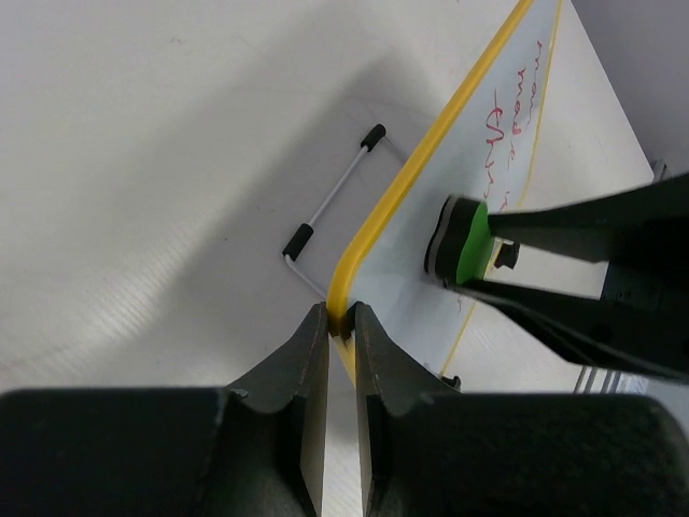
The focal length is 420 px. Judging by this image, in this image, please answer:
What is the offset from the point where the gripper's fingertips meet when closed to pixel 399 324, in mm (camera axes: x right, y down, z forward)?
(27, 11, 49)

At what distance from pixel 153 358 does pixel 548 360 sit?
38.7cm

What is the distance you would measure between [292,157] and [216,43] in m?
0.088

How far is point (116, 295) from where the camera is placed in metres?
0.227

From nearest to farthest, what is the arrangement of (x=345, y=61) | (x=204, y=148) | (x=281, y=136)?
1. (x=204, y=148)
2. (x=281, y=136)
3. (x=345, y=61)

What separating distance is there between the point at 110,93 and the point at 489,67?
205 mm

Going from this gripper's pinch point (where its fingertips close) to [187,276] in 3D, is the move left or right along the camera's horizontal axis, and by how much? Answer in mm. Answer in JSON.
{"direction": "left", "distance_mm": 92}

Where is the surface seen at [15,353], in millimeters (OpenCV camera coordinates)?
(-158, 42, 199)

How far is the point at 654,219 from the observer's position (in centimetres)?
16.8

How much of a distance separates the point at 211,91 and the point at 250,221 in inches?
3.44

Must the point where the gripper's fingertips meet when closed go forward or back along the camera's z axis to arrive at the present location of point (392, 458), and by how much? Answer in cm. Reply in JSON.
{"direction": "back", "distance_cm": 9.8}

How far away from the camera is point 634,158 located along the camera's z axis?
2.117 ft

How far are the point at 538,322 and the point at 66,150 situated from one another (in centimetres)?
25.8

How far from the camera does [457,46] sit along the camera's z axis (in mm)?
420

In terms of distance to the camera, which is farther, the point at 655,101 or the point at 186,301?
the point at 655,101

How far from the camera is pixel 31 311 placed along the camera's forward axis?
0.205 m

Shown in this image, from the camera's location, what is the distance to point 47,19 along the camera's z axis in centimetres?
22.4

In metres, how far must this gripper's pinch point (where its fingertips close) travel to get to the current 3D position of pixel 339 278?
0.019

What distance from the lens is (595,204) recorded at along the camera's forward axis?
0.187m

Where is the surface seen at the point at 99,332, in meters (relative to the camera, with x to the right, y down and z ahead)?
(-0.130, 0.035, 0.220)

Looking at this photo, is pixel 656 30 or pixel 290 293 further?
pixel 656 30

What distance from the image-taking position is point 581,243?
20.1 centimetres

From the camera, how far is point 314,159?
1.014 ft

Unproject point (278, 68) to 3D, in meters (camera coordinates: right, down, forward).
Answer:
(-0.049, -0.141, 0.301)

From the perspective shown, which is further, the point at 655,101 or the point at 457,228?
the point at 655,101

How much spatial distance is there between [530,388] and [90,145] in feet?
1.387

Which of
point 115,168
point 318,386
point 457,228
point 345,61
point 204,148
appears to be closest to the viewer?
point 318,386
